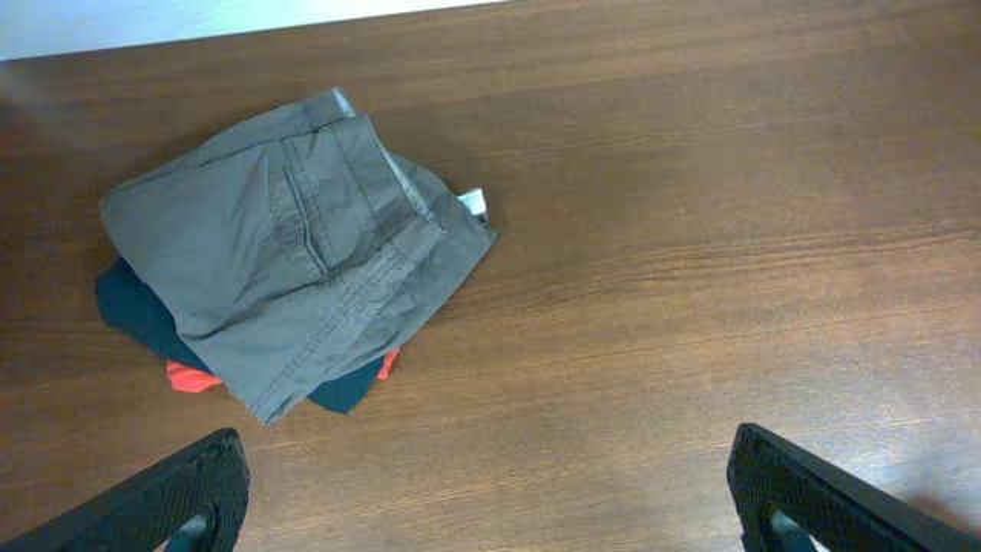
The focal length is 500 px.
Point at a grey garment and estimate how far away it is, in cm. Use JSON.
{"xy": [301, 243], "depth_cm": 44.0}
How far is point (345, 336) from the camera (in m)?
0.42
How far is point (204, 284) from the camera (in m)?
0.42
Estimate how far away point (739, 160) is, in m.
0.59
